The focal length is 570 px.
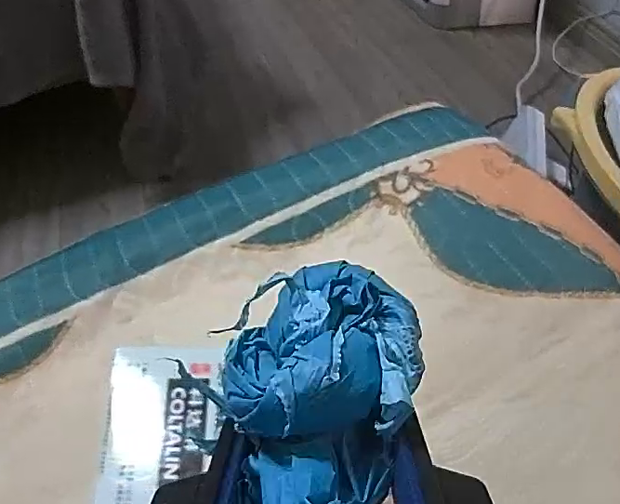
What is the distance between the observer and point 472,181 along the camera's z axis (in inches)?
14.11

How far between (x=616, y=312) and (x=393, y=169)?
0.164 m

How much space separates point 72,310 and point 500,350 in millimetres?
235

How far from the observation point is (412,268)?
31.7 centimetres

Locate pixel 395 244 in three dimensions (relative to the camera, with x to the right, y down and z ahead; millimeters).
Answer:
(49, -5, 329)

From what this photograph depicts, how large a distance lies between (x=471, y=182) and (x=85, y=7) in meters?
0.488

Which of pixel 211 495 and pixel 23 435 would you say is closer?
pixel 211 495

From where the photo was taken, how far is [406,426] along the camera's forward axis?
0.104 meters

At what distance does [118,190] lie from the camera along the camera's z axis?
755 mm

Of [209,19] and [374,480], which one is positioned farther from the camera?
[209,19]

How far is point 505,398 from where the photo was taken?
260mm

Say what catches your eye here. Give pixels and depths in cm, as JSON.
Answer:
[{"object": "crumpled blue paper wad", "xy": [323, 386], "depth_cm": 9.9}, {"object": "patterned cushion", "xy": [509, 311], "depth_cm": 29.2}]

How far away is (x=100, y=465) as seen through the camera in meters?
0.250

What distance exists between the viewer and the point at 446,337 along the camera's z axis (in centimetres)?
28.7

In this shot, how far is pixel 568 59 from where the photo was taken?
0.964 m

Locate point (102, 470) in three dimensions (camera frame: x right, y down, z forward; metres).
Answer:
(-0.093, 0.096, 0.229)

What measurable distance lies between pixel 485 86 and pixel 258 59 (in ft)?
1.301

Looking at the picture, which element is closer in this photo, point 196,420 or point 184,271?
point 196,420
